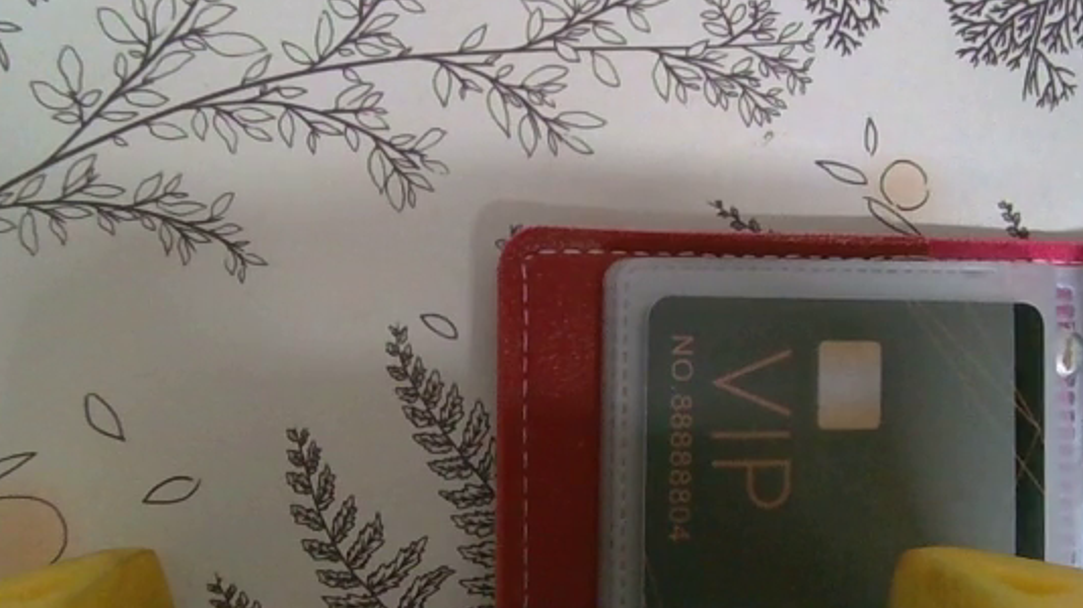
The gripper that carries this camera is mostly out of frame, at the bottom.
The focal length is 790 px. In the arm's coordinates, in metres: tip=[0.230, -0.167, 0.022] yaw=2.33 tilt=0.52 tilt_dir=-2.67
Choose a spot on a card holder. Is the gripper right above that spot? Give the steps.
Card holder: pixel (548, 475)
Spot straight below the gripper: (556, 574)
Gap right in the image: about -0.001 m
Gap up in the image: about 0.012 m
Image right, in the arm's axes = (cos(yaw), sin(yaw)) = (cos(2.33), sin(2.33)) = (-0.688, 0.725)
Image up, in the arm's axes = (-sin(yaw), cos(yaw)) = (-0.725, -0.688)
Move = gap right * image right + gap up * image up = -0.001 * (-0.688, 0.725) + 0.012 * (-0.725, -0.688) = (-0.008, -0.009) m
Goal = tip + move = (0.230, -0.167) + (-0.008, -0.009) = (0.222, -0.176) m
Distance to move = sqrt((-0.008)^2 + (-0.009)^2) = 0.012 m
Lined up (within 0.02 m)? 0.012 < 0.02, so yes
